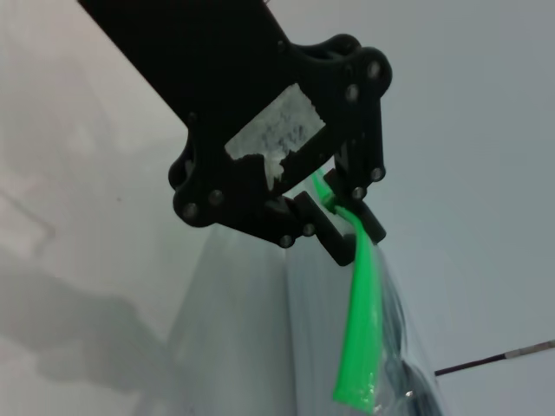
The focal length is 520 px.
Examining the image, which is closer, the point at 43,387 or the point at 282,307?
the point at 43,387

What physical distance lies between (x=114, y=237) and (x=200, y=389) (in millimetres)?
103

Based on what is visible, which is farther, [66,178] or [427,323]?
[427,323]

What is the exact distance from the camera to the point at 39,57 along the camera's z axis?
320mm

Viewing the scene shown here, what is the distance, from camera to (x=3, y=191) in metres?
0.27

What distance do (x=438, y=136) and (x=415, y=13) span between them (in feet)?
0.39

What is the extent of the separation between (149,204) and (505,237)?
10.12 inches

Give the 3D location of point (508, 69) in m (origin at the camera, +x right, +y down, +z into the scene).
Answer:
(0.175, -0.109, 0.412)

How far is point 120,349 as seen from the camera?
0.930 feet

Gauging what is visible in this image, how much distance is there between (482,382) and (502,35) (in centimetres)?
26.7

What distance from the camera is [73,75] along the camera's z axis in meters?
0.33

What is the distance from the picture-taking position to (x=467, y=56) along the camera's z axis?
1.428ft

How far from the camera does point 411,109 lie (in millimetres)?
458

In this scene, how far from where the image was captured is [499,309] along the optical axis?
1.267 feet

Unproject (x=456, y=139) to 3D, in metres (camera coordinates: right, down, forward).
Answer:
(0.140, -0.057, 0.428)

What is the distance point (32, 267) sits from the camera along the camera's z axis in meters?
0.27

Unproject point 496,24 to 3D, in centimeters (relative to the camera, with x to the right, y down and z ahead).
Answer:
(17.0, -14.8, 42.4)

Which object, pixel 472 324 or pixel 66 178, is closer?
pixel 66 178

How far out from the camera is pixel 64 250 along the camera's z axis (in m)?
0.28

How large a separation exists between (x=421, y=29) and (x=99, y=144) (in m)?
0.30

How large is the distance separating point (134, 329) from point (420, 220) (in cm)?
24.8
